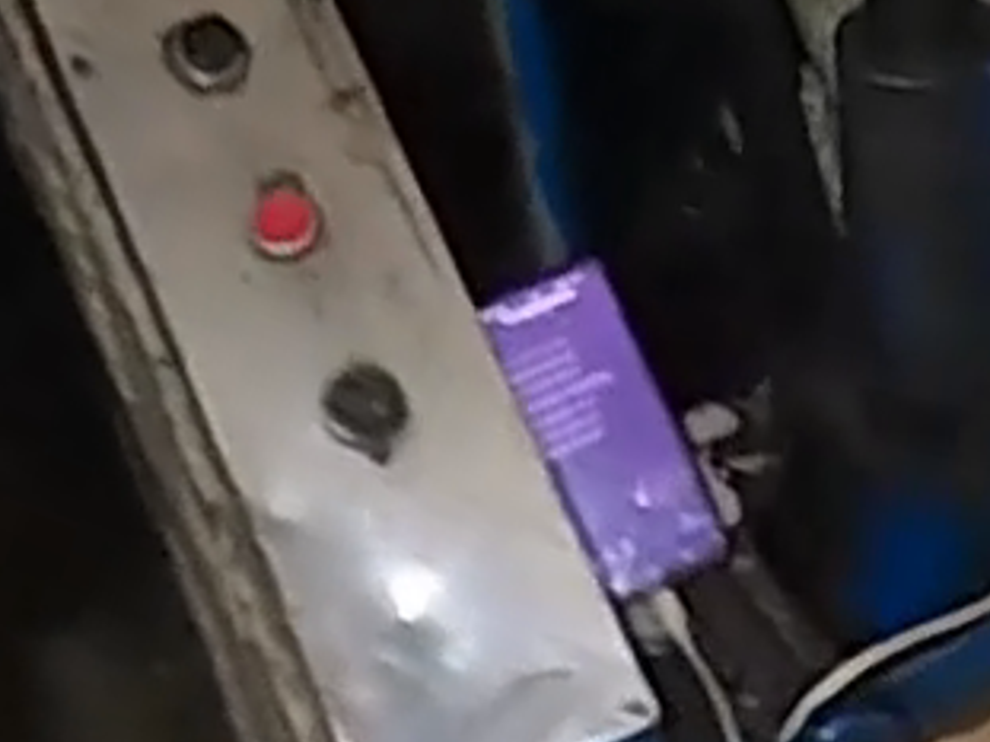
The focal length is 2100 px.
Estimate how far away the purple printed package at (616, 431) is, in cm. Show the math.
Opposite edges: (536, 282), (676, 578)
Actual size ≈ 15.6 cm
Size in the image = √((676 - 536)² + (578 - 282)²) = 327 px
Distance from the camera = focal length × actual size / size in the image = 2100 × 15.6 / 327 = 100.2 cm
